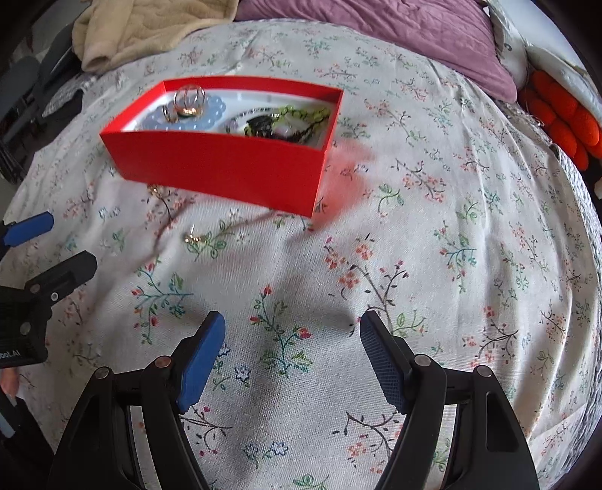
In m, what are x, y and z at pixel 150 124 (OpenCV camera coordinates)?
(-0.119, -0.108, 0.142)

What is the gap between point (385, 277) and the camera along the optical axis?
13.5cm

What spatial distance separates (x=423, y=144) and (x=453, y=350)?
0.20 m

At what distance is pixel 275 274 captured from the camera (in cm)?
13.7

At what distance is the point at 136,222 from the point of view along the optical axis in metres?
0.15

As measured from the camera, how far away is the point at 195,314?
0.13 metres

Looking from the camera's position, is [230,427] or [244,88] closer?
[230,427]

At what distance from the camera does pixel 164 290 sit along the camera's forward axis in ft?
0.43

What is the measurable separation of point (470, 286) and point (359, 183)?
0.12 meters

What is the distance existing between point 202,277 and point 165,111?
0.15 m

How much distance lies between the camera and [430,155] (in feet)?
0.63

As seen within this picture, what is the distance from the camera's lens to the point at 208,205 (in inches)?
6.05

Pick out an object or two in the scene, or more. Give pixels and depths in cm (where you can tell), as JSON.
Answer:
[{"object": "floral bedspread", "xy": [451, 245], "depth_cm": 14.8}, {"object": "beige quilted blanket", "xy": [150, 26]}, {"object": "pale blue bead bracelet", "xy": [205, 117]}, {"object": "purple pillow", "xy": [395, 26]}]

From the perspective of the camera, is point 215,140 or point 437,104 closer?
point 215,140

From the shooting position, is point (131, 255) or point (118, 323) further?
point (131, 255)

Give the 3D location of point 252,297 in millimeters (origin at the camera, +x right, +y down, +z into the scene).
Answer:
(-25, 25, 132)

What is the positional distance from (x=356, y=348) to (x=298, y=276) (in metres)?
0.05

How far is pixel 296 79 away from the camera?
0.779 ft
